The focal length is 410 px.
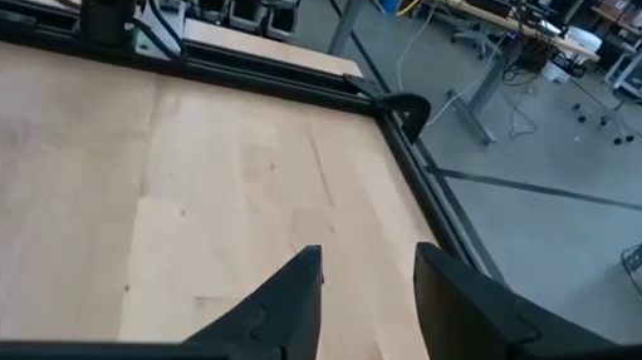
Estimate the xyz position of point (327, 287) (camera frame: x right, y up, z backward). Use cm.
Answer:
(0.6, -9.4, -34.8)

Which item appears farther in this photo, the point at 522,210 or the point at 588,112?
the point at 588,112

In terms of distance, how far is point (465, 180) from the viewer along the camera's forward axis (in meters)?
2.452

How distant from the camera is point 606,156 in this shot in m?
3.627

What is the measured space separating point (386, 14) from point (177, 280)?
16.337 feet

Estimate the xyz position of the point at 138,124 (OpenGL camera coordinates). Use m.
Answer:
(-0.192, 0.058, -0.430)

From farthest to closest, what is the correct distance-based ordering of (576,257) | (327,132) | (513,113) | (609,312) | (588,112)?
1. (588,112)
2. (513,113)
3. (576,257)
4. (609,312)
5. (327,132)

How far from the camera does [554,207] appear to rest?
2.549 metres

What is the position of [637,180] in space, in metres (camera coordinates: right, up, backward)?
(2.735, 0.000, -3.414)

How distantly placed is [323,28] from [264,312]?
374.6 cm

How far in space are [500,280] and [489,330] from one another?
6.548 ft

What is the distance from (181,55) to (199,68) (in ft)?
0.086

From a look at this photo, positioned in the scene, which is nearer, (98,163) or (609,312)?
(98,163)

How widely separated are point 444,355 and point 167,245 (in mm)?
288

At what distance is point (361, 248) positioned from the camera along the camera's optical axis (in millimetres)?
400

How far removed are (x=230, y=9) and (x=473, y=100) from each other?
189.9cm

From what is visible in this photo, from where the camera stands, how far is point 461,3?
2.283 m

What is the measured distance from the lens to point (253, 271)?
336mm

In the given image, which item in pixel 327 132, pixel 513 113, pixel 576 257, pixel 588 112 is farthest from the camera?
pixel 588 112

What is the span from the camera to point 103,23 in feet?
1.545

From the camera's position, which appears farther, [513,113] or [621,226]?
[513,113]

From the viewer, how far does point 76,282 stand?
0.914 ft

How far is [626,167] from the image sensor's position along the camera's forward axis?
140.29 inches
